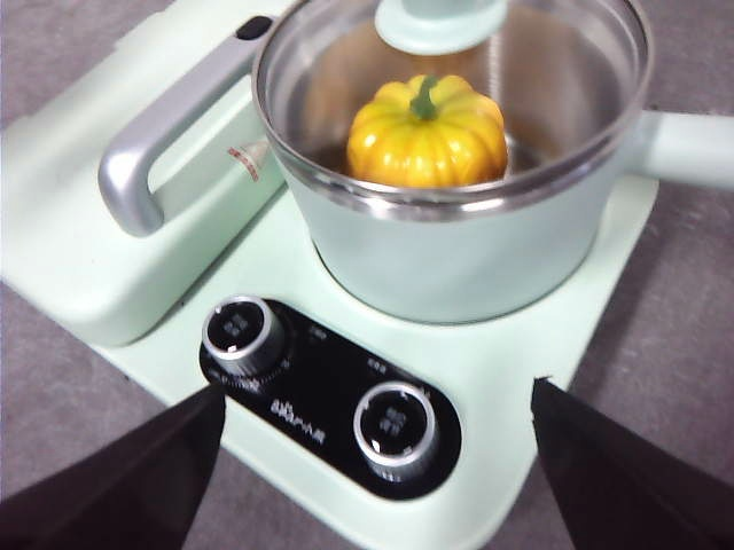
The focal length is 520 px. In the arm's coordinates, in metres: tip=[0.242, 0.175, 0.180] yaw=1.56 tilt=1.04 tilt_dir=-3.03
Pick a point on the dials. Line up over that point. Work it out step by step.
Dials: at (376, 395)
Going straight down, the gripper lands at: (428, 505)
Offset right in the picture ≈ -0.016 m
Offset up in the picture ≈ 0.036 m
Picture right, in the arm's axes = (cos(yaw), sin(yaw)) = (cos(1.56), sin(1.56)) = (0.011, 1.000)
Picture up, in the arm's axes = (-sin(yaw), cos(yaw)) = (-1.000, 0.011)
Move = offset right * picture right + offset up * picture up = -0.016 * (0.011, 1.000) + 0.036 * (-1.000, 0.011) = (-0.036, -0.016) m
Target = tip + move = (0.242, 0.175) + (-0.036, -0.016) = (0.206, 0.159) m
Length of the move = sqrt((-0.036)^2 + (-0.016)^2) = 0.039 m
Lined up before the move (within 0.02 m)? 0.039 >= 0.02, so no
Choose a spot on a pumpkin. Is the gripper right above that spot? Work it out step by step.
Pumpkin: at (428, 131)
Going straight down, the gripper lands at: (428, 505)
Offset right in the picture ≈ 0.014 m
Offset up in the picture ≈ 0.144 m
Picture right, in the arm's axes = (cos(yaw), sin(yaw)) = (cos(1.56), sin(1.56)) = (0.011, 1.000)
Picture up, in the arm's axes = (-sin(yaw), cos(yaw)) = (-1.000, 0.011)
Move = offset right * picture right + offset up * picture up = 0.014 * (0.011, 1.000) + 0.144 * (-1.000, 0.011) = (-0.144, 0.016) m
Target = tip + move = (0.242, 0.175) + (-0.144, 0.016) = (0.098, 0.191) m
Length of the move = sqrt((-0.144)^2 + 0.016^2) = 0.145 m
Lined up (within 0.02 m)? 0.145 >= 0.02, so no
